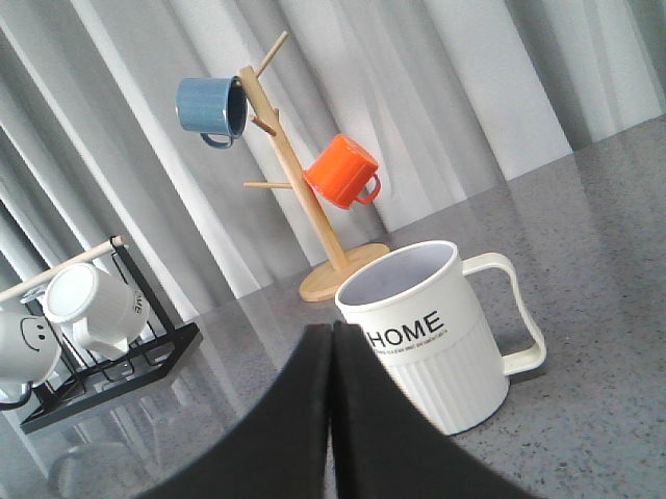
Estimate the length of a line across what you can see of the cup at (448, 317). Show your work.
Real size ≈ 11.4 cm
Opposite edges: (396, 251), (507, 391)
Size in pixels = √((507 - 396)² + (391 - 251)²) = 179 px
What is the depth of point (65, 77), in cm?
79.0
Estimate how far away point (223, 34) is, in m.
0.74
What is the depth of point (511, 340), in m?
0.38
